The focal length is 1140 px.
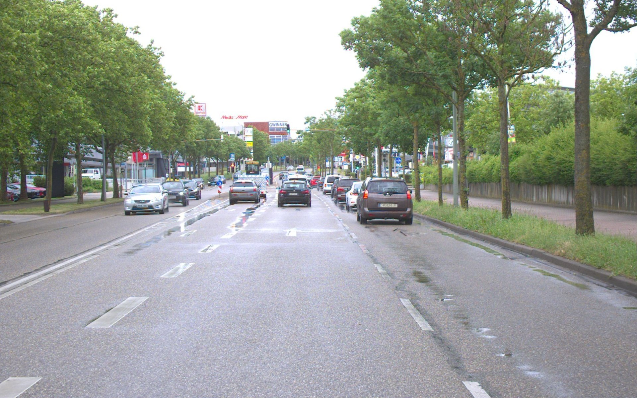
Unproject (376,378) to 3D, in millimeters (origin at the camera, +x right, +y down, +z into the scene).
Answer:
(467, 1420, 8863)

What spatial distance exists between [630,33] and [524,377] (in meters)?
13.8

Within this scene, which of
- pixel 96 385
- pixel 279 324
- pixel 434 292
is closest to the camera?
pixel 96 385

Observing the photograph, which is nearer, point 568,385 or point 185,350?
point 568,385

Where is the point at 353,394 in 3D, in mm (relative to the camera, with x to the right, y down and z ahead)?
(266, 1442, 8251)

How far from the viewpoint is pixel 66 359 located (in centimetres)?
963

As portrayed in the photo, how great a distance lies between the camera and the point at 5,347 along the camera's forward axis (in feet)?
34.2

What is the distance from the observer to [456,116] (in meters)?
48.0

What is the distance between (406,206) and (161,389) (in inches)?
1179

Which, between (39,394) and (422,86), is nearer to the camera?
(39,394)

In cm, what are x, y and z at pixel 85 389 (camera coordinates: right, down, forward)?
(-169, 142, 832)

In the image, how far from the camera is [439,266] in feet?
65.0

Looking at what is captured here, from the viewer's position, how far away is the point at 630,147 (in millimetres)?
39011

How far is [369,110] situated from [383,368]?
63.4m

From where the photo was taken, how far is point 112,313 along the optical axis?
13.0 meters

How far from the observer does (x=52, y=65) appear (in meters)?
40.9

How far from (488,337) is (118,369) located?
158 inches

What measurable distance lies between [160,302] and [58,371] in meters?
5.12

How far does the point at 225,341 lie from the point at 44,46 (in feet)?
103

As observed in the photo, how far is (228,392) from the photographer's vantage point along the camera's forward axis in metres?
8.19

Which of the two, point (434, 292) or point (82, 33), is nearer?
point (434, 292)

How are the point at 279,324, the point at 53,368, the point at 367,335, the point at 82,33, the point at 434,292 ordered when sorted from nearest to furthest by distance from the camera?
the point at 53,368, the point at 367,335, the point at 279,324, the point at 434,292, the point at 82,33

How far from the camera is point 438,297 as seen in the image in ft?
49.7
